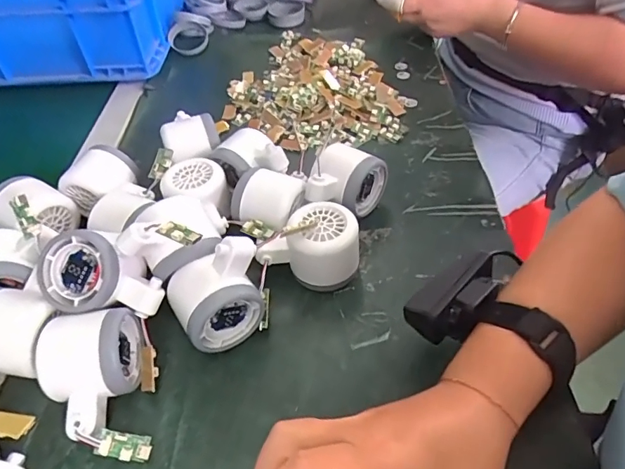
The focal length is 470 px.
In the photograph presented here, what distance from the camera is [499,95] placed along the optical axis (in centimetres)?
74.4

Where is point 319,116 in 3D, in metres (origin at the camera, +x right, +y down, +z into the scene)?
(0.008, -0.138, 0.547)

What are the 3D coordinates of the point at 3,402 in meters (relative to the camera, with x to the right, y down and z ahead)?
(-0.214, 0.116, 0.321)

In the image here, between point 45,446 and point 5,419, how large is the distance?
1.46 inches

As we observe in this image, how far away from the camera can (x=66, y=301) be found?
1.080 ft

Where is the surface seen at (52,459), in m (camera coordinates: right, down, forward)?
(-0.171, 0.148, 0.306)

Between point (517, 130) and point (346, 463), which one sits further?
point (517, 130)

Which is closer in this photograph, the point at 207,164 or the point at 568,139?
the point at 207,164

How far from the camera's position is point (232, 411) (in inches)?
12.74

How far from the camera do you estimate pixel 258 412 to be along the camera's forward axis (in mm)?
322

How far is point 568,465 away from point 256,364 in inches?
8.37

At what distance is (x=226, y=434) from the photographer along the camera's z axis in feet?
1.027

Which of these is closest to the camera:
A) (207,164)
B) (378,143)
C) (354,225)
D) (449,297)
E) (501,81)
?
(449,297)

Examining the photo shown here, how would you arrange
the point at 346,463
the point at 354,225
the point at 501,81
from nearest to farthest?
1. the point at 346,463
2. the point at 354,225
3. the point at 501,81

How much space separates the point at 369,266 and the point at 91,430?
0.238 meters

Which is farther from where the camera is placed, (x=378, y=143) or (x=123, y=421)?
(x=378, y=143)

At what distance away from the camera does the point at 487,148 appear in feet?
2.382

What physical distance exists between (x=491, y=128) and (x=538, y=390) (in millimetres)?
584

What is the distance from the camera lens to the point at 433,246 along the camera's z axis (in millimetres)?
419

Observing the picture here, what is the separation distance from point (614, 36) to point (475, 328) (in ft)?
1.469

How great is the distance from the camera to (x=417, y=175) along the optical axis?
48.0 cm

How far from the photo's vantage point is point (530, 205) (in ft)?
2.665

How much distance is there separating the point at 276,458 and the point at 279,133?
1.236 ft
